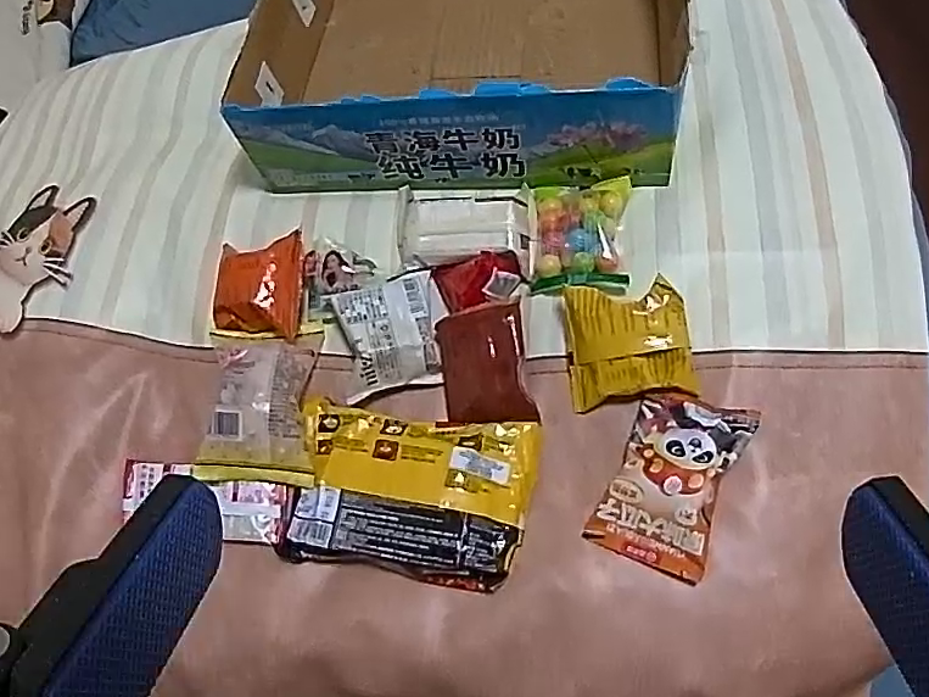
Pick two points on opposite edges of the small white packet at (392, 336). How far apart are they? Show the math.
True size ≈ 7.3 cm
Edge pixels: (378, 283), (405, 385)
Size in the image = sqrt((405 - 378)^2 + (385 - 283)^2) = 106 px
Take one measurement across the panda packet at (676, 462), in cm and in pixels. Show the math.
True size ≈ 10.6 cm
Edge pixels: (640, 561), (699, 401)
Size in the image = sqrt((699 - 640)^2 + (561 - 401)^2) = 171 px
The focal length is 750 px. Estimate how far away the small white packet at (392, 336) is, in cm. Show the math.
Depth = focal length * true size / size in the image = 750 * 7.3 / 106 = 51.7 cm
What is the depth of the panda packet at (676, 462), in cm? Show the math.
Depth = focal length * true size / size in the image = 750 * 10.6 / 171 = 46.5 cm
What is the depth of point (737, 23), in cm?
62.2
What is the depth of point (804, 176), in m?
0.534
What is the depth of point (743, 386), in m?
0.469
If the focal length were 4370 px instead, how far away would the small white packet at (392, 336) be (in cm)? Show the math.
Depth = focal length * true size / size in the image = 4370 * 7.3 / 106 = 301.0 cm
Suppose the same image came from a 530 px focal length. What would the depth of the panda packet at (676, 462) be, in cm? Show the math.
Depth = focal length * true size / size in the image = 530 * 10.6 / 171 = 32.9 cm
